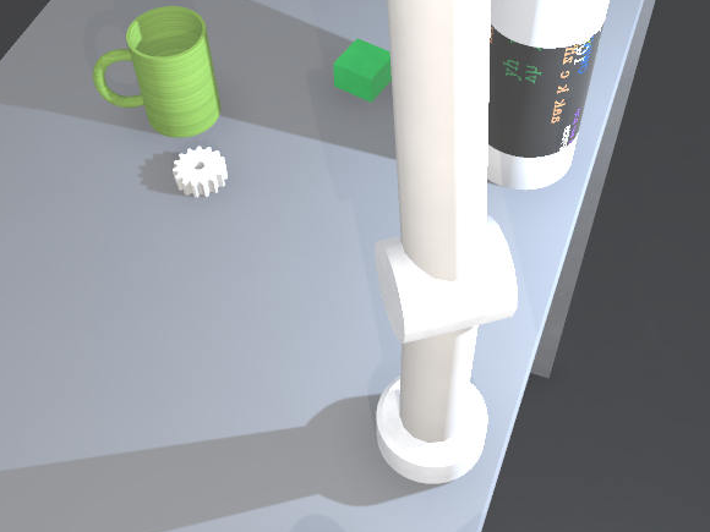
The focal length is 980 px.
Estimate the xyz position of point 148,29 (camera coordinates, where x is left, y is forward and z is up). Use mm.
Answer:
(178, 838, 204)

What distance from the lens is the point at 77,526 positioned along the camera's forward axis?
65.7cm

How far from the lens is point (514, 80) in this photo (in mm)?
729

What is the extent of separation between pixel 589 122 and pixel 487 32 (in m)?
0.465

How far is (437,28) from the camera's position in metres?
0.408

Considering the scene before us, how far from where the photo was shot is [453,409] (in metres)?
0.618

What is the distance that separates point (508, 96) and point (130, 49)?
0.312m

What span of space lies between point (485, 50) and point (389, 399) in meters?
0.307

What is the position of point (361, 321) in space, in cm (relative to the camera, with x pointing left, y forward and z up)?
(-0.5, 74.9, -4.2)

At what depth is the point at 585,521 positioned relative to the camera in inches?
62.27

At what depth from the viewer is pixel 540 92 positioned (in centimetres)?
73.1

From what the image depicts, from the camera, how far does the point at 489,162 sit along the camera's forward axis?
0.814 metres

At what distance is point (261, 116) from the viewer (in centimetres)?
88.0

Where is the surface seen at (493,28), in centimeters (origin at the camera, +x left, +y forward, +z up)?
(-10.1, 71.2, 17.2)

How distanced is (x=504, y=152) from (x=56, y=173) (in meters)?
0.385

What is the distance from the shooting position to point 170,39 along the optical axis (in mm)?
857
